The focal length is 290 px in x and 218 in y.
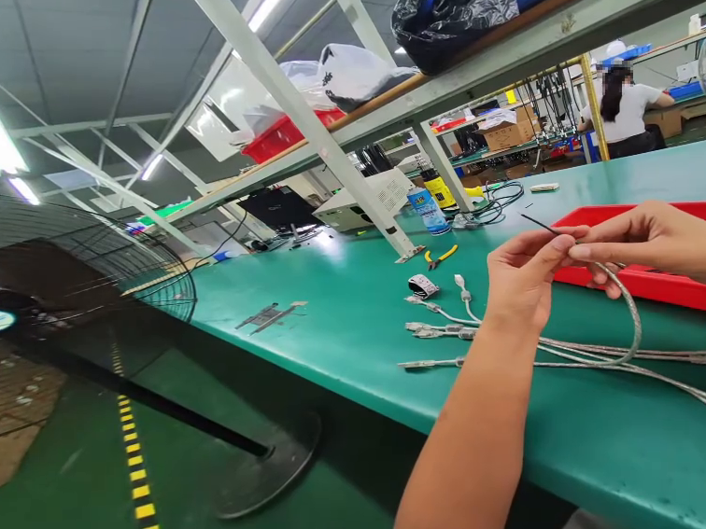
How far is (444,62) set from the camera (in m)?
0.389

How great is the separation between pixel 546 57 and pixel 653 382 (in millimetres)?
798

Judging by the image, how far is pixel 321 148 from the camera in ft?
2.339

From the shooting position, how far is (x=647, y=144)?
1.612 meters

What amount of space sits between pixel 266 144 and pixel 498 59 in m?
0.748

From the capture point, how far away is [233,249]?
9.552 ft

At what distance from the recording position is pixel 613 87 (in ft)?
4.929

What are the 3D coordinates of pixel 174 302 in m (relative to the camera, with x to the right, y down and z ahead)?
(-0.823, 0.252, 1.976)

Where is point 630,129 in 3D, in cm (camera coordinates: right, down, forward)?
(191.5, -132.1, 151.0)

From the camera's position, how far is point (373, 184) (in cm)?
145.9

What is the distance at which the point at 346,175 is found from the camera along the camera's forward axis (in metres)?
0.737

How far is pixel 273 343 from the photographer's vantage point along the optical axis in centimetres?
72.4

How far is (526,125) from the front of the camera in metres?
2.618

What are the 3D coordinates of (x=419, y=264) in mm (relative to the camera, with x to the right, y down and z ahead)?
(165, 1, 750)
